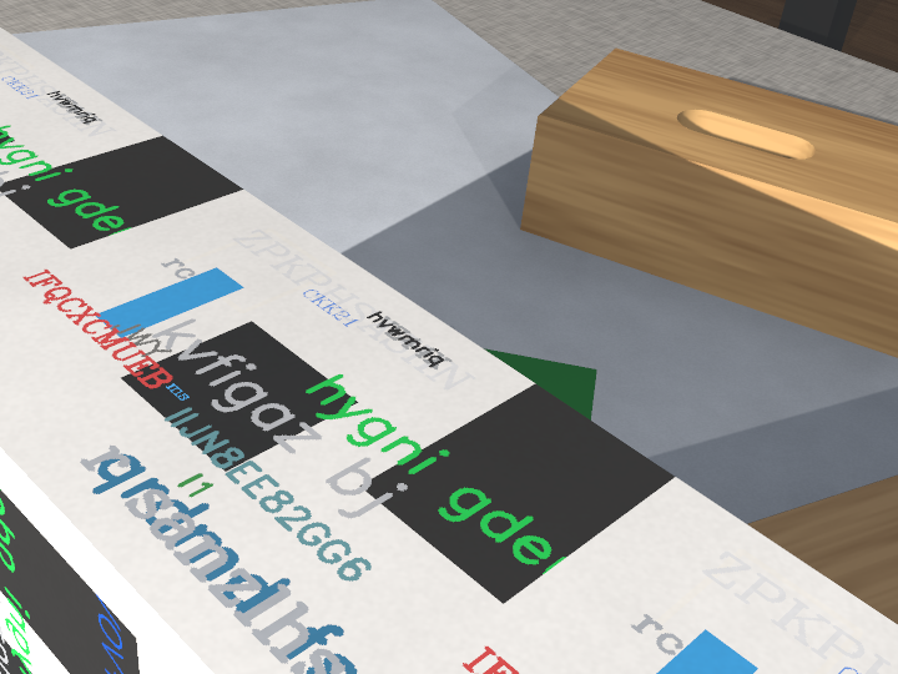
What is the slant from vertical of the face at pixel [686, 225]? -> approx. 0 degrees
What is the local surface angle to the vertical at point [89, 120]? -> approx. 90 degrees
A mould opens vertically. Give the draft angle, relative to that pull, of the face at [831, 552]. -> approx. 90 degrees
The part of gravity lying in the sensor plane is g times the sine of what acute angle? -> approx. 54 degrees
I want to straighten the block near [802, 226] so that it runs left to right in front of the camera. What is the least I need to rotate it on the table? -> approx. 27 degrees
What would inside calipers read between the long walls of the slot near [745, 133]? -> approx. 2 cm
